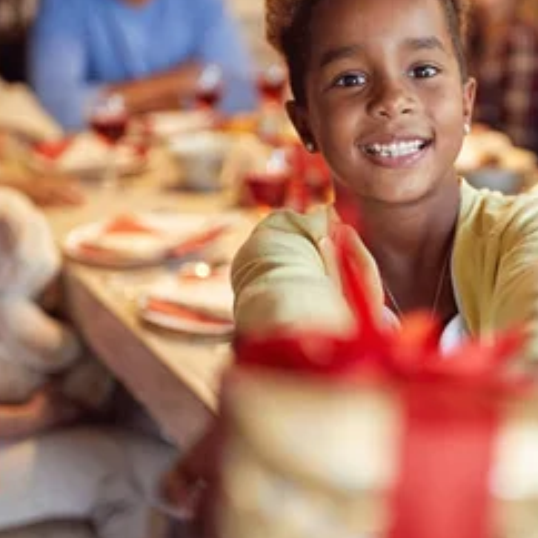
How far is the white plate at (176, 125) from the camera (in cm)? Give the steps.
Endpoints: (146, 129), (217, 117)
True size ≈ 15.3 cm
Apparent size = √((217 − 146)² + (129 − 117)²) = 72 px
Focal length ≈ 1270 px
Distance from the camera = focal length × true size / apparent size = 1270 × 15.3 / 72 = 269.9 cm
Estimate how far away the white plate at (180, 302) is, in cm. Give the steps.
Endpoints: (139, 307), (233, 305)
True size ≈ 11.5 cm
Apparent size = √((233 − 139)² + (307 − 305)²) = 94 px
Distance from the camera = focal length × true size / apparent size = 1270 × 11.5 / 94 = 155.4 cm
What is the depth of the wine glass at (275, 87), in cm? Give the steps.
Endpoints: (275, 64), (275, 106)
True size ≈ 8.6 cm
Apparent size = 106 − 64 = 42 px
Distance from the camera = focal length × true size / apparent size = 1270 × 8.6 / 42 = 260.0 cm
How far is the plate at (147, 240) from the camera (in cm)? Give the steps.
Endpoints: (67, 233), (225, 233)
True size ≈ 23.3 cm
Apparent size = 225 − 67 = 158 px
Distance from the camera = focal length × true size / apparent size = 1270 × 23.3 / 158 = 187.3 cm
